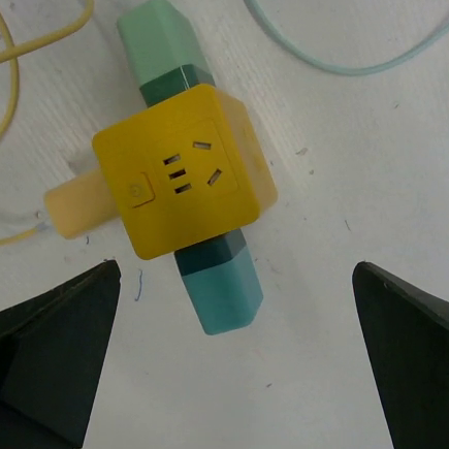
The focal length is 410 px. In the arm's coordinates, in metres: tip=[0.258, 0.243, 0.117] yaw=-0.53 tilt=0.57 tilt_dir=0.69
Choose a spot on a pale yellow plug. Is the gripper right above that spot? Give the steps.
Pale yellow plug: at (74, 210)
Spot straight below the gripper: (221, 237)
Gap right in the image ≈ -0.065 m
Gap up in the image ≈ 0.007 m
Image right, in the arm's axes = (cos(yaw), sin(yaw)) = (cos(-0.53), sin(-0.53)) = (0.863, -0.506)
Image up, in the arm's axes = (-sin(yaw), cos(yaw)) = (0.506, 0.863)
Move = gap right × image right + gap up × image up = -0.065 × (0.863, -0.506) + 0.007 × (0.506, 0.863) = (-0.053, 0.039) m
Goal = tip + move = (0.258, 0.243) + (-0.053, 0.039) = (0.205, 0.282) m
Distance to move = √((-0.053)² + 0.039²) = 0.066 m
Lined up (within 0.02 m)? 0.066 ≥ 0.02, so no
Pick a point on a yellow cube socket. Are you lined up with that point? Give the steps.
Yellow cube socket: at (185, 178)
Spot straight below the gripper: (221, 237)
Gap right in the image ≈ -0.015 m
Gap up in the image ≈ 0.028 m
Image right, in the arm's axes = (cos(yaw), sin(yaw)) = (cos(-0.53), sin(-0.53)) = (0.863, -0.506)
Image up, in the arm's axes = (-sin(yaw), cos(yaw)) = (0.506, 0.863)
Move = gap right × image right + gap up × image up = -0.015 × (0.863, -0.506) + 0.028 × (0.506, 0.863) = (0.001, 0.032) m
Goal = tip + move = (0.258, 0.243) + (0.001, 0.032) = (0.259, 0.275) m
Distance to move = √(0.001² + 0.032²) = 0.032 m
Lined up (within 0.02 m)? 0.032 ≥ 0.02, so no
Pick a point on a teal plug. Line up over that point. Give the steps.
Teal plug: at (221, 294)
Spot straight below the gripper: (221, 237)
Gap right in the image ≈ -0.002 m
Gap up in the image ≈ -0.026 m
Image right, in the arm's axes = (cos(yaw), sin(yaw)) = (cos(-0.53), sin(-0.53)) = (0.863, -0.506)
Image up, in the arm's axes = (-sin(yaw), cos(yaw)) = (0.506, 0.863)
Move = gap right × image right + gap up × image up = -0.002 × (0.863, -0.506) + (-0.026) × (0.506, 0.863) = (-0.015, -0.021) m
Goal = tip + move = (0.258, 0.243) + (-0.015, -0.021) = (0.243, 0.222) m
Distance to move = √((-0.015)² + (-0.021)²) = 0.026 m
Lined up to begin with (within 0.02 m)? 0.026 ≥ 0.02, so no
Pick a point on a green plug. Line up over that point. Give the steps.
Green plug: at (157, 51)
Spot straight below the gripper: (221, 237)
Gap right in the image ≈ -0.022 m
Gap up in the image ≈ 0.077 m
Image right, in the arm's axes = (cos(yaw), sin(yaw)) = (cos(-0.53), sin(-0.53)) = (0.863, -0.506)
Image up, in the arm's axes = (-sin(yaw), cos(yaw)) = (0.506, 0.863)
Move = gap right × image right + gap up × image up = -0.022 × (0.863, -0.506) + 0.077 × (0.506, 0.863) = (0.020, 0.078) m
Goal = tip + move = (0.258, 0.243) + (0.020, 0.078) = (0.278, 0.321) m
Distance to move = √(0.020² + 0.078²) = 0.081 m
Lined up to begin with (within 0.02 m)? 0.081 ≥ 0.02, so no
